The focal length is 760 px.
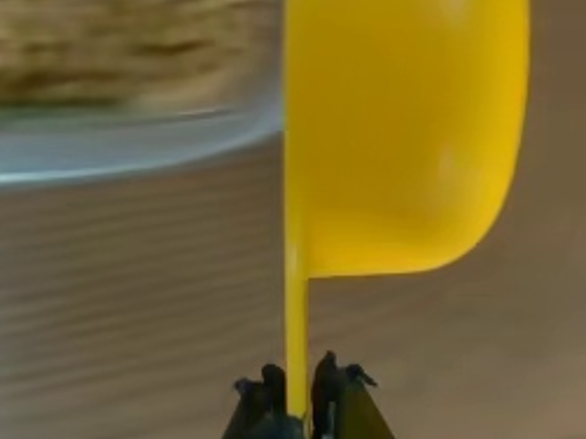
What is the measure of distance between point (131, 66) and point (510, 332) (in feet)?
0.78

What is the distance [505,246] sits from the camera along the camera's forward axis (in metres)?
0.35

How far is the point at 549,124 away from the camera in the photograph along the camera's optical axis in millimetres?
349

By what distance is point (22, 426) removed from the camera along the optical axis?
249 millimetres

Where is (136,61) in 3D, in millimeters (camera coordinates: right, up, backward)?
(-40, 41, -192)

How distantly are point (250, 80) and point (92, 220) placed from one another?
79mm

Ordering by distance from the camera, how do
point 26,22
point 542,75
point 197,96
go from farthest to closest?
point 542,75, point 197,96, point 26,22

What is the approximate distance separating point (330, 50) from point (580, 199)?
0.31 metres

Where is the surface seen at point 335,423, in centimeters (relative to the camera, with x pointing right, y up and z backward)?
(0.4, -2.1, -8.0)

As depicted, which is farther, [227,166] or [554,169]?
[554,169]

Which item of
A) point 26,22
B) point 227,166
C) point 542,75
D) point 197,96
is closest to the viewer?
point 26,22

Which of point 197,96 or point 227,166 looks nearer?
point 197,96

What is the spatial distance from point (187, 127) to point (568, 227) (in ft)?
0.79

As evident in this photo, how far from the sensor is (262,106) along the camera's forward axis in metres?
0.20

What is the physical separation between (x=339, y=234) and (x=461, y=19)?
0.03 meters

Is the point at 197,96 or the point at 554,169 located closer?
the point at 197,96

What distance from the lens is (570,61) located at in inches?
13.76

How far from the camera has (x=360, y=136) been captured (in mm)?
93

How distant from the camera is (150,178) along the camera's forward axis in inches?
10.08

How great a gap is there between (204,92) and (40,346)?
0.10 meters

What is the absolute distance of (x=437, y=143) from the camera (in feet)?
0.31

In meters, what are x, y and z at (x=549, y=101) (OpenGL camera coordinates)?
(0.118, 0.054, -0.346)

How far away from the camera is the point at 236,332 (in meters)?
0.28
